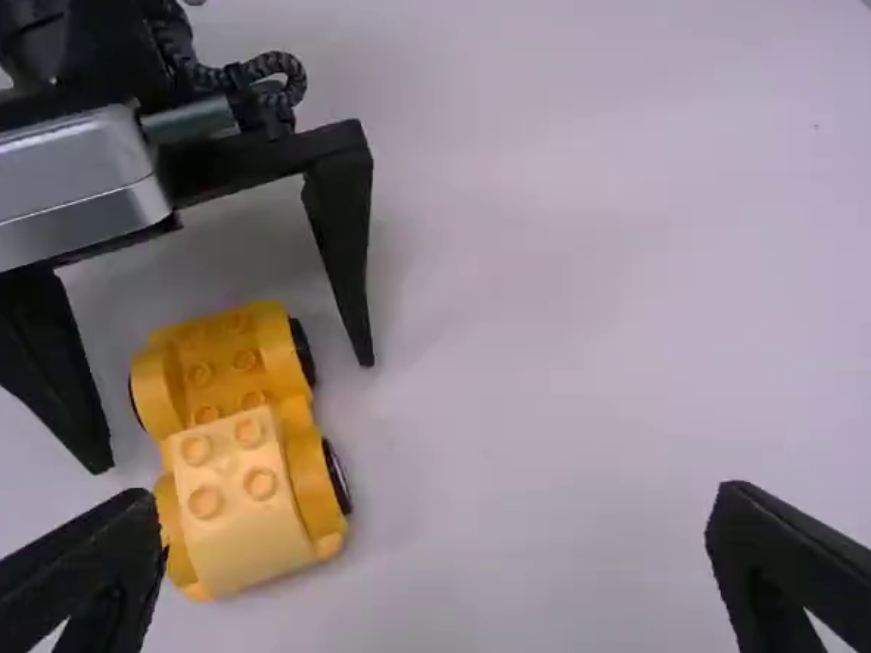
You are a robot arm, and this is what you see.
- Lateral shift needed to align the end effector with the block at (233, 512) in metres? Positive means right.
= -0.059
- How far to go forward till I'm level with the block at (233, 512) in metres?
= 0.053
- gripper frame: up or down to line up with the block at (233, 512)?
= down
